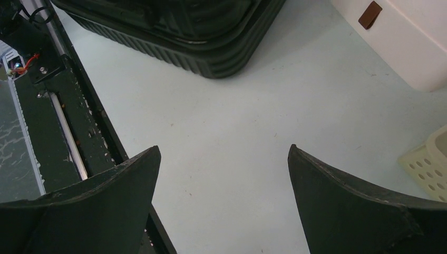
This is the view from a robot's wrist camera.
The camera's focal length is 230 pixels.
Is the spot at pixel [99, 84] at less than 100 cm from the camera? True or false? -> True
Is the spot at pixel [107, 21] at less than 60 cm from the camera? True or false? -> True
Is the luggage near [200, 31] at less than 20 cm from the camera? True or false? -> False
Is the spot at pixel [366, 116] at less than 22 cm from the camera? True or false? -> False
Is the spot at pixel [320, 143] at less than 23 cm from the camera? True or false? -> False
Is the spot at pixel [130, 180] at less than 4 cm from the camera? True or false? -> False
